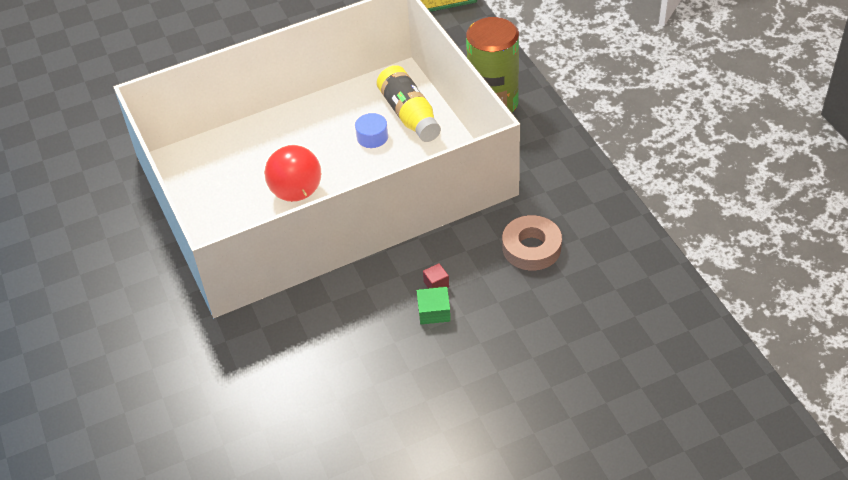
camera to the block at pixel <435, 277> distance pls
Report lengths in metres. 1.35
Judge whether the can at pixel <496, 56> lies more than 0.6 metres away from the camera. yes
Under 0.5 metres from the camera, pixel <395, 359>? no
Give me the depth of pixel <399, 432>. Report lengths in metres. 1.24
